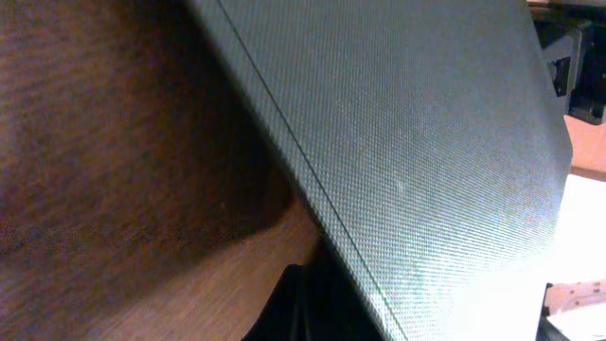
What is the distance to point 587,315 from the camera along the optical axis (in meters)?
0.378

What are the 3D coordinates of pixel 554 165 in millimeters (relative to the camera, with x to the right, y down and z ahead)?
(126, -3, 153)

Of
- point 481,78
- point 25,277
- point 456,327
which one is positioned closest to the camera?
point 25,277

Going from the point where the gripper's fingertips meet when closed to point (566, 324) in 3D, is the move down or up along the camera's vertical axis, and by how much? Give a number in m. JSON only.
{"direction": "down", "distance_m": 0.165}

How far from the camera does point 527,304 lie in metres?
0.109

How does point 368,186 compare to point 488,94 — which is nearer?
point 368,186

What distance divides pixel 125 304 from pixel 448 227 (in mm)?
84

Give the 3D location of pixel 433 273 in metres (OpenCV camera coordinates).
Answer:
(0.032, 0.025, 0.075)

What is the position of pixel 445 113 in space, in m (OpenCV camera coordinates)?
(0.041, -0.017, 0.090)

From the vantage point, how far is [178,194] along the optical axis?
0.249 ft

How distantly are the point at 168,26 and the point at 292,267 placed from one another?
68mm

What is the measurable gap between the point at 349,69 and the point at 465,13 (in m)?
0.072

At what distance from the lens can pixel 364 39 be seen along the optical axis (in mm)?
70

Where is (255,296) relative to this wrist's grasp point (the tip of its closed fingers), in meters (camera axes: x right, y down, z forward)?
(-0.017, 0.011, 0.016)

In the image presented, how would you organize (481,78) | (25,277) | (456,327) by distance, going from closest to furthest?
(25,277)
(456,327)
(481,78)

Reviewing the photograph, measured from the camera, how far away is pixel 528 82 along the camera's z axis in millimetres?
143

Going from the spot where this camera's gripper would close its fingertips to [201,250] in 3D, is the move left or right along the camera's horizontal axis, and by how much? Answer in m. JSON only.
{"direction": "left", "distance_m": 0.028}

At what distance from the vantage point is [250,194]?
0.315 ft

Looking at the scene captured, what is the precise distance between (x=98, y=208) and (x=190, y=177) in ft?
0.070

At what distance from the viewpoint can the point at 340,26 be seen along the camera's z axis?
66 millimetres

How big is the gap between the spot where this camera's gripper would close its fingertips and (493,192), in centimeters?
7.1

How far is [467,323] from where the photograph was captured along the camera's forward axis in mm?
82

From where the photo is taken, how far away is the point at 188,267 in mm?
84

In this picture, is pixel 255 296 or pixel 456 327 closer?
pixel 456 327

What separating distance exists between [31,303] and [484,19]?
0.160 meters

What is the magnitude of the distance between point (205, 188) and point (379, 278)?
0.049 m
